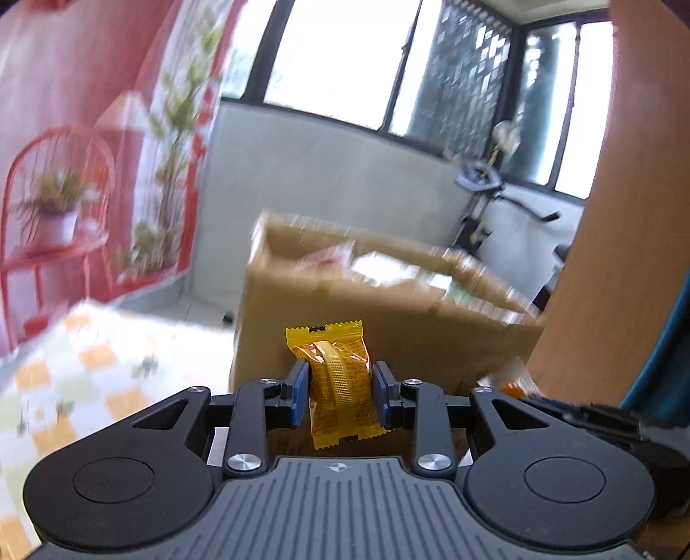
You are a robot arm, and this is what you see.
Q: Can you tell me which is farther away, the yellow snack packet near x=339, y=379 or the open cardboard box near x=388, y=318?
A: the open cardboard box
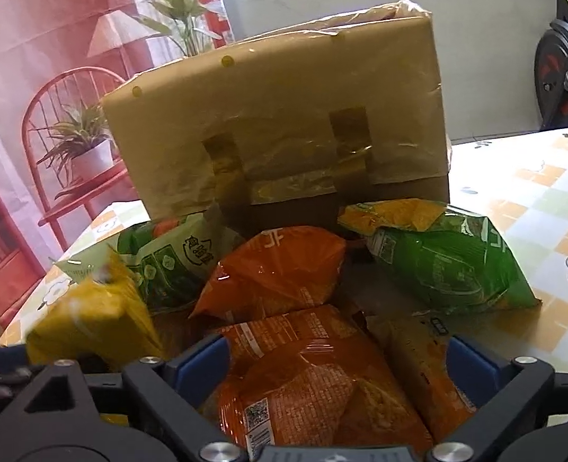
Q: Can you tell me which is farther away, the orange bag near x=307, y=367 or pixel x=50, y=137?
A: pixel x=50, y=137
